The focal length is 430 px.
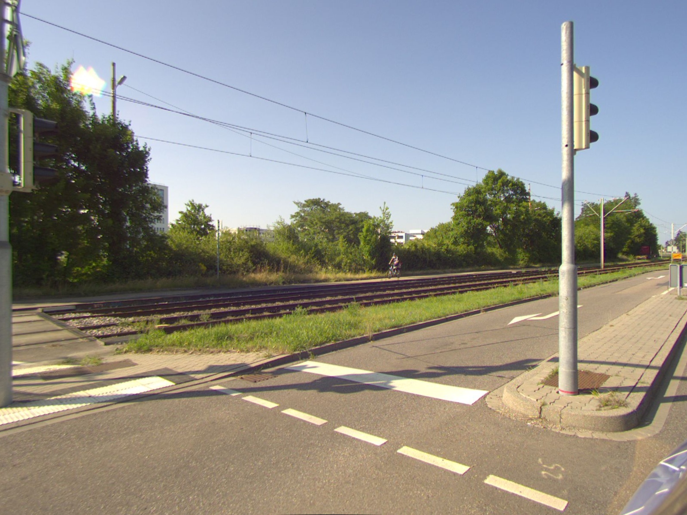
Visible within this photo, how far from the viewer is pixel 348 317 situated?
9.44 meters

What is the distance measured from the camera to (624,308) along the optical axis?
1147cm

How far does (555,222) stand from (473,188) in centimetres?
2509

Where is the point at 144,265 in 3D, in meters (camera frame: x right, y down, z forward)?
(-10.82, 0.39, 22.88)

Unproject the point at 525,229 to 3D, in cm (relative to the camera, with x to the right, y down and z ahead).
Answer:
(2477, -369, 5867)

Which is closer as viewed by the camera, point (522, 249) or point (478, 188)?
point (478, 188)

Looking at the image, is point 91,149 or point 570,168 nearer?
point 570,168

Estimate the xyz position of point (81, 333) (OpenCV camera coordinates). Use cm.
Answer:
(-578, 161, 927)

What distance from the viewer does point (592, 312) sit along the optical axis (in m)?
11.0

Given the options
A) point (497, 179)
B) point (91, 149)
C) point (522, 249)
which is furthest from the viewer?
point (522, 249)

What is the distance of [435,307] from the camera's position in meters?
11.7

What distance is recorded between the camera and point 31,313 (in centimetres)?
1248

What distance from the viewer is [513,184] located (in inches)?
2028

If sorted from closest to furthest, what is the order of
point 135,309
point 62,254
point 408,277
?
1. point 135,309
2. point 62,254
3. point 408,277

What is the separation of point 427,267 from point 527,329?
31785 mm

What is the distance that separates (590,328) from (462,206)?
39.6 meters

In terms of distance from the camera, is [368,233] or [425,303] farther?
[368,233]

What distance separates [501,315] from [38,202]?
1898 centimetres

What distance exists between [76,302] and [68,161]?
7309 millimetres

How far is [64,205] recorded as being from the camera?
18746 millimetres

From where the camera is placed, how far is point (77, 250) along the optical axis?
19892mm

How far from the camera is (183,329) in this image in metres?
10.2

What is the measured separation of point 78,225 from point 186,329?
1268 centimetres
